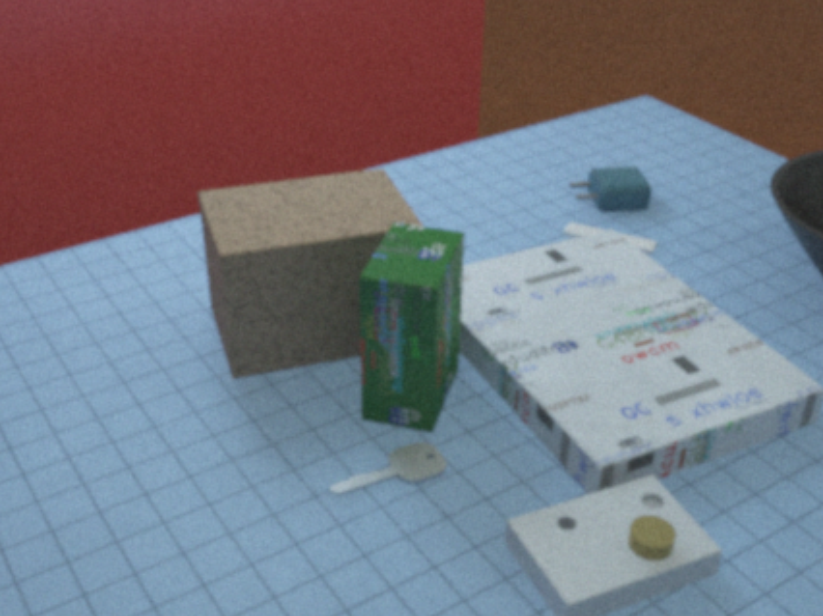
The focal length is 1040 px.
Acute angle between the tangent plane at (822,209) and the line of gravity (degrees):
39
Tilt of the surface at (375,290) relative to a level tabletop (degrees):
89
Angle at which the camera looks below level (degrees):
33
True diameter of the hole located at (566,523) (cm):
0.9
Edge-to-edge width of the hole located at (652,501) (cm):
1.0
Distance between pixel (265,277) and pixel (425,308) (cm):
9.7
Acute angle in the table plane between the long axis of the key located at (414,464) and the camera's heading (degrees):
63
